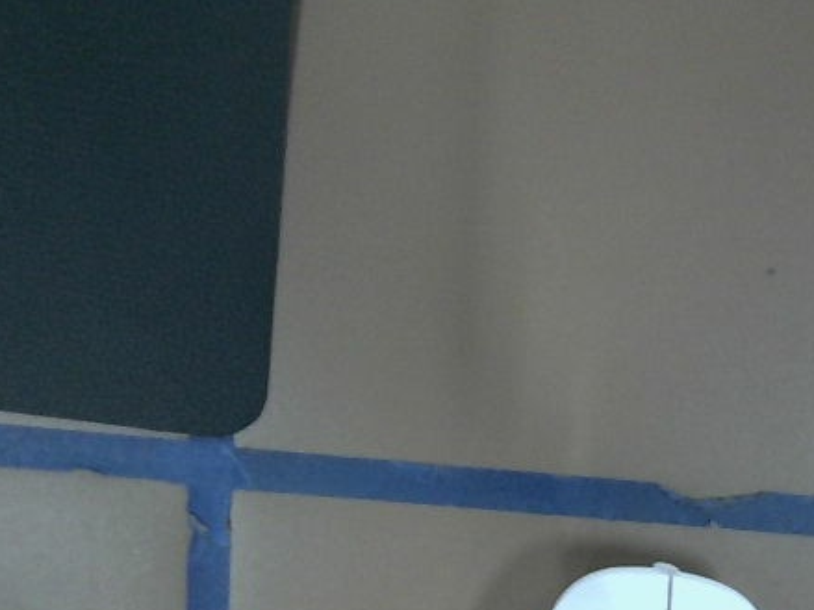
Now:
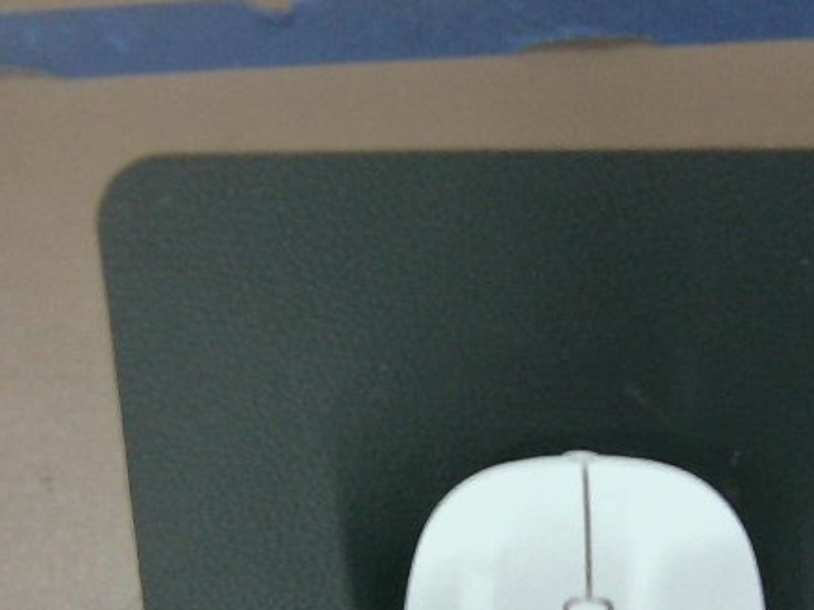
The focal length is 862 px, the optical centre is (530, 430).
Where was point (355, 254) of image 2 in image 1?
out of view
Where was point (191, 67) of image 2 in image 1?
out of view
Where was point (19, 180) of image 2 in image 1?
out of view
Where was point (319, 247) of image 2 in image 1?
out of view
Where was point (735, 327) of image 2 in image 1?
out of view
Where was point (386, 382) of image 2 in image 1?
out of view
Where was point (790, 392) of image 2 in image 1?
out of view
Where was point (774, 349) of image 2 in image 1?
out of view
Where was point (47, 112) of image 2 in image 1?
out of view
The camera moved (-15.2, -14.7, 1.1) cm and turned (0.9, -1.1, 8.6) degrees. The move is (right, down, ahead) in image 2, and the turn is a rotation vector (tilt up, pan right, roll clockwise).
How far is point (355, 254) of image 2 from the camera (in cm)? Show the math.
In image 1: out of view, so can't triangulate
Estimated depth: about 13.6 cm
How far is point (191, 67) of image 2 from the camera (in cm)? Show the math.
In image 1: out of view, so can't triangulate
Estimated depth: about 12.9 cm
